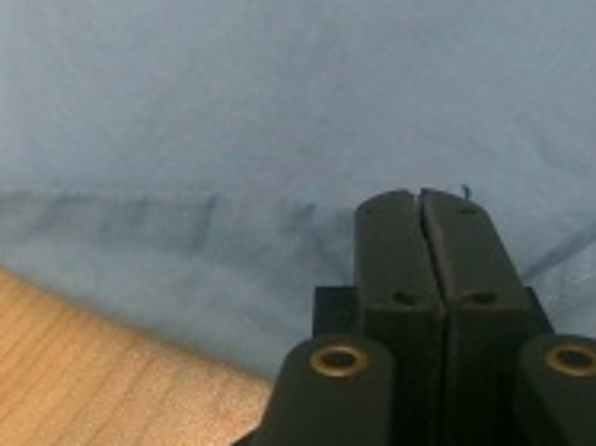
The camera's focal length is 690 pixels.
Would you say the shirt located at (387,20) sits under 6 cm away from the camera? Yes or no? No.
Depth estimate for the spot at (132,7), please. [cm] 14.9 cm.
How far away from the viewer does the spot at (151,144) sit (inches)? 5.1 in.
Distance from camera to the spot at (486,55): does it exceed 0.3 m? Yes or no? No.
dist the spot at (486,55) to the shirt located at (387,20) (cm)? 2.1 cm.
